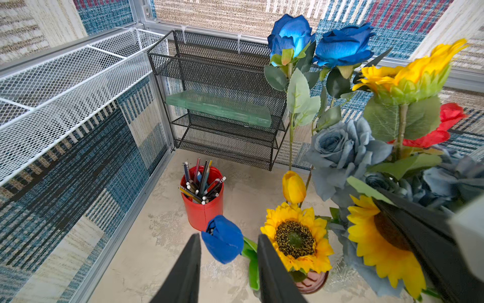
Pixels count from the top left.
Ranking the objects by how close they appear to the image's bottom edge, closest first, does the bright blue rose at pixel <341, 48> rank above the sunflower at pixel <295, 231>?
No.
Which direction of camera yaw, left or right, would take the bright blue rose at pixel <341, 48> farther from the middle of the image?
Left.
If the bright blue rose at pixel <341, 48> were nudged away from the picture's centre line, which way would it travel, right or left?
Right.
